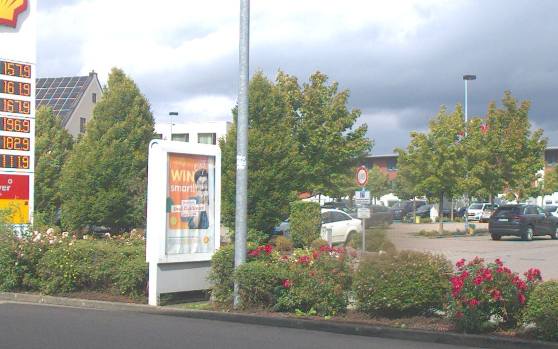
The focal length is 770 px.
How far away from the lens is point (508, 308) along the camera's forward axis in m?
9.27

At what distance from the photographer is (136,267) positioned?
44.6 ft

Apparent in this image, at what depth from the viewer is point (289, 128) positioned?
3036 centimetres

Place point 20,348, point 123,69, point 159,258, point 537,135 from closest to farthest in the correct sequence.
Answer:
point 20,348 → point 159,258 → point 123,69 → point 537,135

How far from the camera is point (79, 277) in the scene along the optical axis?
1340cm

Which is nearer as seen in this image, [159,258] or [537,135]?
[159,258]

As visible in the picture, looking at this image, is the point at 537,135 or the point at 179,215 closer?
the point at 179,215

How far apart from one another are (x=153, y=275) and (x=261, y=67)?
15.5 meters

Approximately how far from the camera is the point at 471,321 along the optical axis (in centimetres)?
920

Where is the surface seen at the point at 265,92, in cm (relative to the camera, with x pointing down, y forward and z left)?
(-275, 2720, 49)

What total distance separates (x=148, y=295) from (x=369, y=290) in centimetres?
484

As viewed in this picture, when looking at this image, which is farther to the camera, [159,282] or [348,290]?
[159,282]

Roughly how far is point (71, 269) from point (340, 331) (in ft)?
18.3

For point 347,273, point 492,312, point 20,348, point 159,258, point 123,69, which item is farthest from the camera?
point 123,69

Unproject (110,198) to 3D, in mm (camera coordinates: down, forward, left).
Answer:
(941, 32069, 6998)

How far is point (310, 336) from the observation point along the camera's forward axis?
380 inches

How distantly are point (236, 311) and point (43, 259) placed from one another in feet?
15.8

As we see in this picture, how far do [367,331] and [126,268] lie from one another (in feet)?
18.0

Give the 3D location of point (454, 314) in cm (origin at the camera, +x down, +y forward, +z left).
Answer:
(163, 936, -216)

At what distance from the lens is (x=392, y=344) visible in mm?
9037

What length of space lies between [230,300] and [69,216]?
25.6 metres

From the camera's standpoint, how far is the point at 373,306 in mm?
10422

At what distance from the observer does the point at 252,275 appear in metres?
11.4
